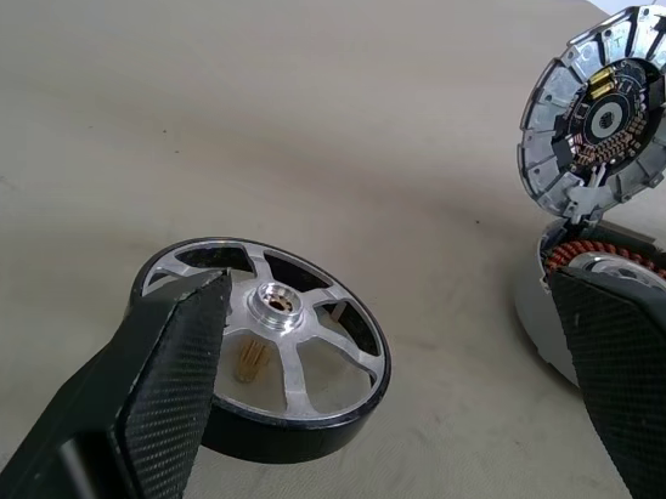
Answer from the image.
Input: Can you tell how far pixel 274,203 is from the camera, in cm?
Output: It's roughly 22.9 cm from the lens.
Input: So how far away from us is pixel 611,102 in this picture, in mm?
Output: Roughly 198 mm.
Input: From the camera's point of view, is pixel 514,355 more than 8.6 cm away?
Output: yes
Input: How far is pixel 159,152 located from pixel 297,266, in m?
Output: I'd say 0.111 m.
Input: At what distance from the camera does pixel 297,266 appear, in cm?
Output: Its depth is about 17.7 cm.
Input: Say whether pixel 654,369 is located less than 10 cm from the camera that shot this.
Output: yes
